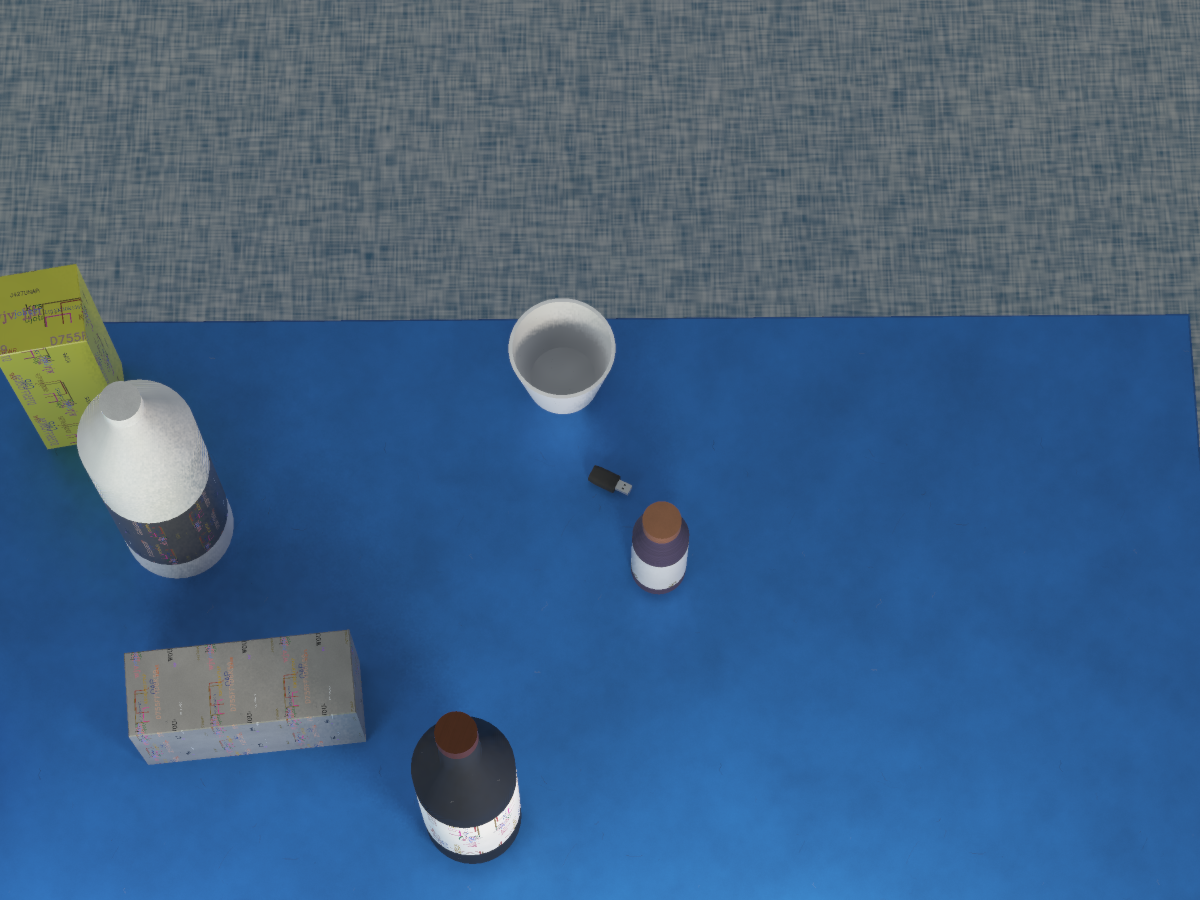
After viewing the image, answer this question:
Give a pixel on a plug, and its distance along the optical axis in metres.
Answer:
(608,480), 2.351 metres

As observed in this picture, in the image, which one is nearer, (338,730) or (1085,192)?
(338,730)

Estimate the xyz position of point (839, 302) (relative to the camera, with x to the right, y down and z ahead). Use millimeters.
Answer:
(264, -162, 3185)

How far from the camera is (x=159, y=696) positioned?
2.201 metres

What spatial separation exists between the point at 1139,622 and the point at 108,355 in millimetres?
853

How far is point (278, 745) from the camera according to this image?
7.458 feet

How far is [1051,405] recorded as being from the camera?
2384mm

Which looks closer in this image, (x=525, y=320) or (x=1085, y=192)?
(x=525, y=320)

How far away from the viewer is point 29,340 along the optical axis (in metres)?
2.163

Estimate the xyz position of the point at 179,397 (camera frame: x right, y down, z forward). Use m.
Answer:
(-0.310, -0.039, 2.135)

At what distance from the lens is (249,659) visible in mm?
2210

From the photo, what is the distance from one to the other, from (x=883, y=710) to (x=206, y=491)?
563 millimetres

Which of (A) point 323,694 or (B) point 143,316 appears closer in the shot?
(A) point 323,694

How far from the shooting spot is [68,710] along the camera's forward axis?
90.64 inches

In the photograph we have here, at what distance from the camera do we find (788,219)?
10.550ft

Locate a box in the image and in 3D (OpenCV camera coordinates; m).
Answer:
(54, 349), at (-0.409, -0.075, 2.167)

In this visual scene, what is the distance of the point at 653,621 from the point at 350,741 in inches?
10.26

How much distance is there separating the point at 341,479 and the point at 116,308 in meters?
0.897

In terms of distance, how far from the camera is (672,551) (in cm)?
223.6
